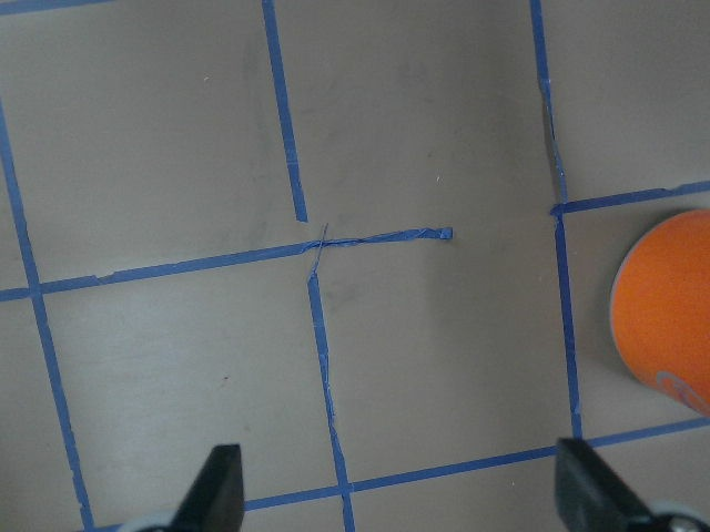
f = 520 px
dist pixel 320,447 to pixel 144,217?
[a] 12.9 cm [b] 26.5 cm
b
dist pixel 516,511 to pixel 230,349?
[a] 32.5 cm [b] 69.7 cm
a
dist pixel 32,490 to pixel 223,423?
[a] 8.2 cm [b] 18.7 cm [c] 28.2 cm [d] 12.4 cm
b
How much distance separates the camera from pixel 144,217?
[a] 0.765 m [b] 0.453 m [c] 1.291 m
b
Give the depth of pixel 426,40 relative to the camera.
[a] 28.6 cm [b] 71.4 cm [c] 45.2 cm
c
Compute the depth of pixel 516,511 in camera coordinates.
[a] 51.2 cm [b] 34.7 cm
a
